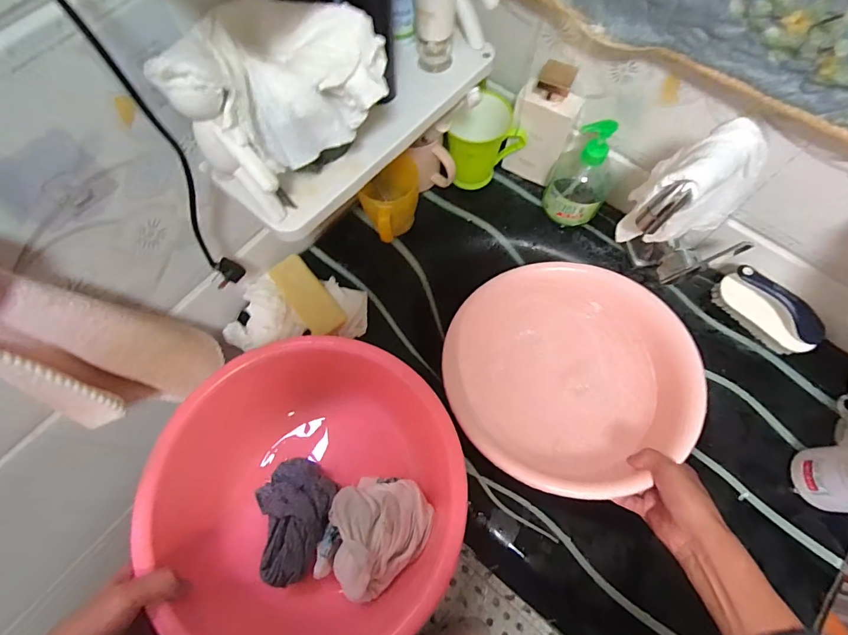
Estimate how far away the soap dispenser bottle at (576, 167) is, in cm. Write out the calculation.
Opposite edges: (606, 119), (561, 226)
Real size across the line of sight ≈ 16.4 cm
Size in pixels = sqrt((606 - 561)^2 + (226 - 119)^2) = 116 px
Focal length ≈ 430 px
Depth = focal length * real size / size in pixels = 430 * 16.4 / 116 = 60.8 cm
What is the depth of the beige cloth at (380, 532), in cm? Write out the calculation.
Opposite edges: (394, 477), (353, 602)
Real size across the line of sight ≈ 13.6 cm
Size in pixels = sqrt((394 - 353)^2 + (602 - 477)^2) = 132 px
Depth = focal length * real size / size in pixels = 430 * 13.6 / 132 = 44.3 cm
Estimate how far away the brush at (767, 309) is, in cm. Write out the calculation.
Opposite edges: (723, 275), (817, 347)
Real size across the line of sight ≈ 15.7 cm
Size in pixels = sqrt((817 - 723)^2 + (347 - 275)^2) = 118 px
Depth = focal length * real size / size in pixels = 430 * 15.7 / 118 = 57.2 cm
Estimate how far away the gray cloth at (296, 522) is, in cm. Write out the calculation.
Opposite edges: (308, 459), (268, 585)
Real size across the line of sight ≈ 14.3 cm
Size in pixels = sqrt((308 - 268)^2 + (585 - 459)^2) = 132 px
Depth = focal length * real size / size in pixels = 430 * 14.3 / 132 = 46.6 cm
